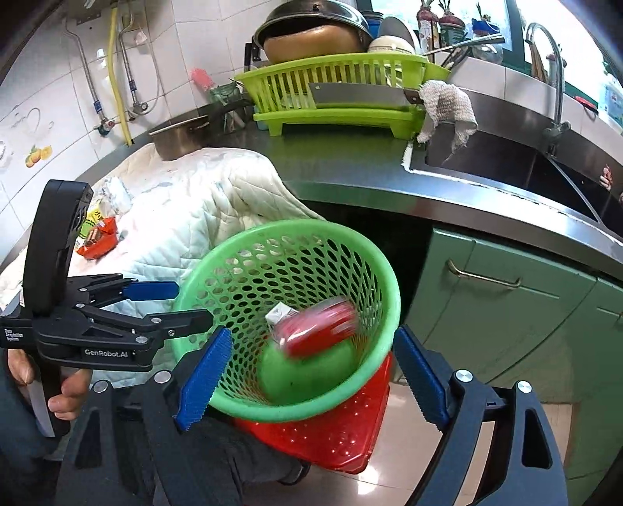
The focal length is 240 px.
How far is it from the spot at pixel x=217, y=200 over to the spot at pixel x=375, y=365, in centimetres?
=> I get 31.0 cm.
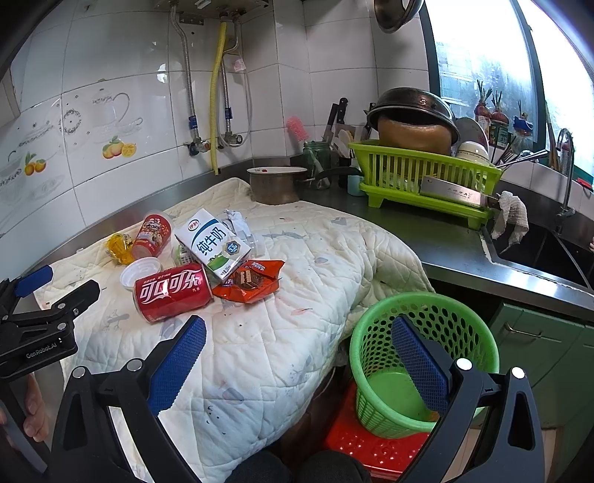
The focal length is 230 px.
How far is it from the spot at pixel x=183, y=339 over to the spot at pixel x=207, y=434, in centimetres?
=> I get 15.4 cm.
